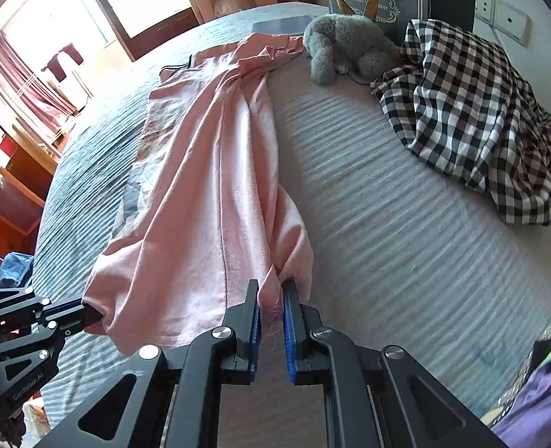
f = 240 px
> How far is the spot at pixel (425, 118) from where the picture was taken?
17.1cm.
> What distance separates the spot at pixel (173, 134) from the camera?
24.4cm.
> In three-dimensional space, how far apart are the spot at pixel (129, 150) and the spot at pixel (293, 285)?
31.4cm.
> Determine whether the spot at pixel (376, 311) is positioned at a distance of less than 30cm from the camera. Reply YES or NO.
YES.
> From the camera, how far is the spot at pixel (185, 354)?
6.7cm.
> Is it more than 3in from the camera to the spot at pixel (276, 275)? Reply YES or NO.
YES.
